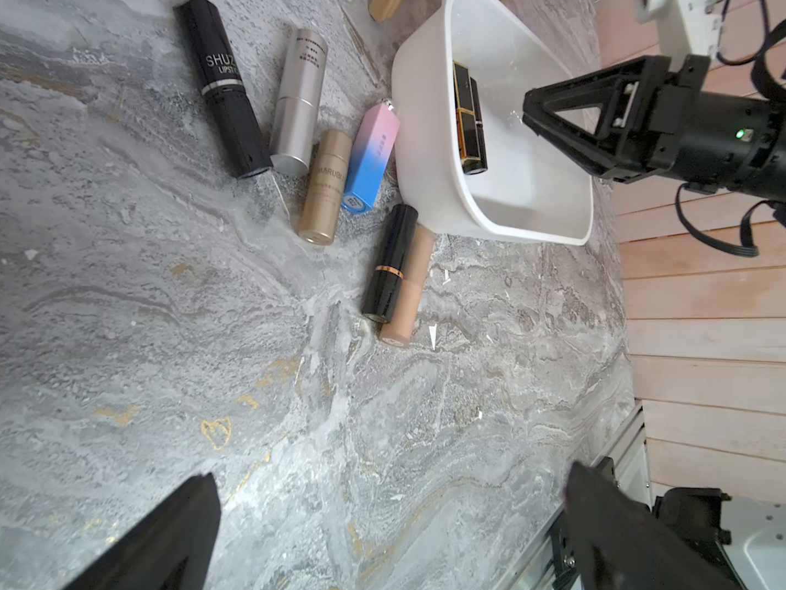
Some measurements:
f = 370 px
Prompt: If the left half of the photo were blacked out, could you still see the part of the white storage box seen at x=527, y=200?
Response: Yes.

Prompt: With the camera's leftward direction counted as positive, is the sideways correction the gripper needs to line up with the silver tube seen at x=307, y=51 positive or negative?
Response: Positive.

